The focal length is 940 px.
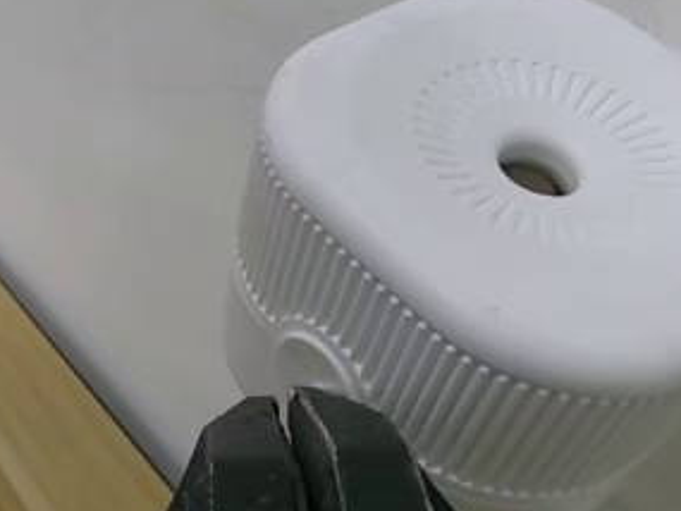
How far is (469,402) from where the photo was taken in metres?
0.090

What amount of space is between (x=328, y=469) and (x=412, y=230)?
0.028m

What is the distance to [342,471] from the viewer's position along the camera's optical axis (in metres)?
0.075

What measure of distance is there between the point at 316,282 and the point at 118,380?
15.01 inches

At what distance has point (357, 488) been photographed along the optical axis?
0.073 m

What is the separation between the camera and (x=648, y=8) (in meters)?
0.139

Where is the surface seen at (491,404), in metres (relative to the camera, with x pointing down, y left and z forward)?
(0.014, -0.014, 0.089)

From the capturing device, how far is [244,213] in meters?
0.109

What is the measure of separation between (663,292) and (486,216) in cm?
1.9

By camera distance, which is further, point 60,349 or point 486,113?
point 60,349

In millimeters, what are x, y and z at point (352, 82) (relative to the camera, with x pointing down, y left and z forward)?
(-19, -1, 107)

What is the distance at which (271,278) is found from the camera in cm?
10.5

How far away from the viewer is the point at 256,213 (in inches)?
4.13

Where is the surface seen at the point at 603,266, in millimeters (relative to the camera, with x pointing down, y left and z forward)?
(1, -26, 97)

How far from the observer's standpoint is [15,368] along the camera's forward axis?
17.79 inches

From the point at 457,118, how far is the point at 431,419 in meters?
0.035

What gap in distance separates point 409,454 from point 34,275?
0.456 m

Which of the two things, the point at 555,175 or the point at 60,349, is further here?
the point at 60,349

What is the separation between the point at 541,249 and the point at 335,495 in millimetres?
36

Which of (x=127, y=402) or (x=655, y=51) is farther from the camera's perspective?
(x=127, y=402)

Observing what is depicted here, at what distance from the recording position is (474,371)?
8.8cm
